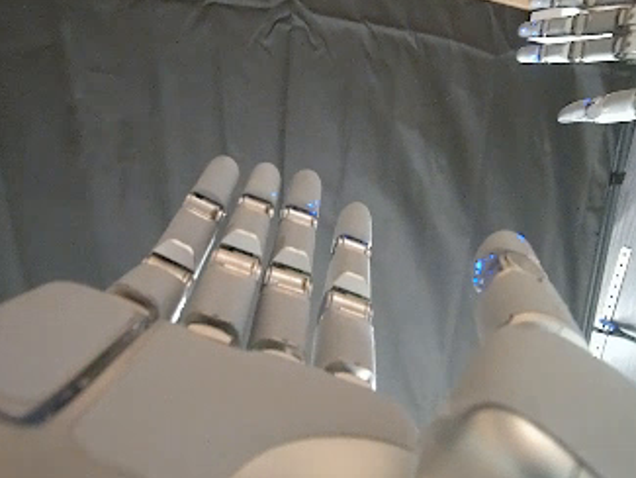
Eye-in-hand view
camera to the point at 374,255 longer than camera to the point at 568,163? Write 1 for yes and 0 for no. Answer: 0
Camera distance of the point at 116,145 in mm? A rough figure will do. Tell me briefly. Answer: Approximately 602 millimetres.
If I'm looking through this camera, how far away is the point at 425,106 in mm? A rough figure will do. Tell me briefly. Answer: Estimated at 762 millimetres.
